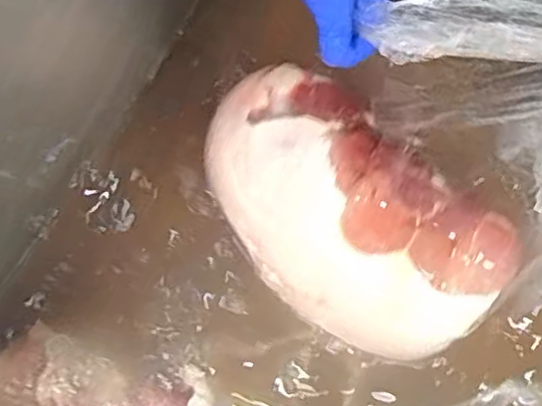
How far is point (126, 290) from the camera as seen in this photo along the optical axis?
60.8 cm

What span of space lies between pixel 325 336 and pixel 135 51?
1.033ft

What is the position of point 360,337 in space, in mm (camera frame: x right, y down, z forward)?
(78, 118, 560)

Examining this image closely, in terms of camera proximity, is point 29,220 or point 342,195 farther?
point 29,220

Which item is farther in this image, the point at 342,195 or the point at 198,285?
the point at 198,285

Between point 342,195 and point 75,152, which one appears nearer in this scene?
point 342,195

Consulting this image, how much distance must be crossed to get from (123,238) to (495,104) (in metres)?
0.359

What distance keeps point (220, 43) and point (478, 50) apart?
0.322 metres

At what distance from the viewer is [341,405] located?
594 mm

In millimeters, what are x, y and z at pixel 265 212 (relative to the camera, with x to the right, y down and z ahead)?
(-5, 8, 564)

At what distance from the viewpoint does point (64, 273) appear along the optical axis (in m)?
0.612

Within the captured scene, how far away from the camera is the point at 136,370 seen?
0.596 metres

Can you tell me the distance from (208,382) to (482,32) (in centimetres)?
38.4

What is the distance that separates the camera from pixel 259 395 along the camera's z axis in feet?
1.917

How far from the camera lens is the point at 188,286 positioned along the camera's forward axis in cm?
60.7

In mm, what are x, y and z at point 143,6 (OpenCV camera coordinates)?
(-110, -171, 567)

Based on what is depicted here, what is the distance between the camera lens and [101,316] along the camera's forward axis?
606 millimetres

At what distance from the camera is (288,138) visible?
22.34 inches

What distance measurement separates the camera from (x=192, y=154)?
636 mm

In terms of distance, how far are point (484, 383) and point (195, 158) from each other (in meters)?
0.347

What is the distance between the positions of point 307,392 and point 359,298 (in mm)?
115
